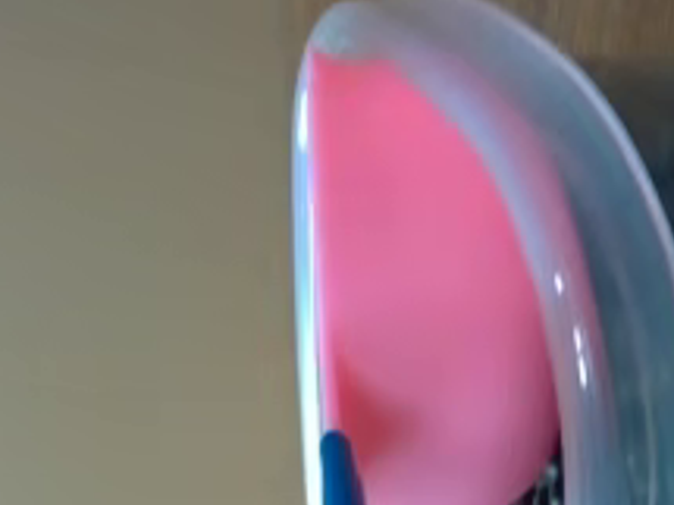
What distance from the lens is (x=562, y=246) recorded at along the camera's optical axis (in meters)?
0.102

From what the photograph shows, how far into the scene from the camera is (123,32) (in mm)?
477

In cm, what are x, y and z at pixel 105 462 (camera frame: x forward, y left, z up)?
(57.3, 13.2, -12.0)

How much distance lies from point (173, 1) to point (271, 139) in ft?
0.273

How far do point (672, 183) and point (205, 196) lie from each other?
1.359 ft

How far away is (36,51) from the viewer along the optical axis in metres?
0.471

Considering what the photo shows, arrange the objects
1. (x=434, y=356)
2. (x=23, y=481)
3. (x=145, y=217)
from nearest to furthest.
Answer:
(x=434, y=356)
(x=145, y=217)
(x=23, y=481)

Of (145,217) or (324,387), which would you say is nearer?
(324,387)

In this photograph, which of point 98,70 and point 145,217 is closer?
point 98,70

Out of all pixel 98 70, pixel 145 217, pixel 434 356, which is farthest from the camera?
pixel 145 217

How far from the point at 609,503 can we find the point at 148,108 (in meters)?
0.423

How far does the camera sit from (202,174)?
0.517m

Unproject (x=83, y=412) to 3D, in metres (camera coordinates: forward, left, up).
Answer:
(0.555, 0.139, -0.088)

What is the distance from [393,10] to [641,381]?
0.217ft

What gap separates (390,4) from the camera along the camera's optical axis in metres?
0.144

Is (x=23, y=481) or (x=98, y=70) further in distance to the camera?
(x=23, y=481)

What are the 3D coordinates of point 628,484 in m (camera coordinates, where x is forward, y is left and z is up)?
(0.100, -0.029, -0.023)

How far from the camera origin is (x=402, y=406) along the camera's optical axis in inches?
6.65

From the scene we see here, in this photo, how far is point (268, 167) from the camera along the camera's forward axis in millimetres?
524

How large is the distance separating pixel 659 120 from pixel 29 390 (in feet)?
1.530

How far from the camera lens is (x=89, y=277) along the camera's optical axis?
523mm

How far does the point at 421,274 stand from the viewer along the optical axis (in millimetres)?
169

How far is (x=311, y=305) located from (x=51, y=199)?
352 mm
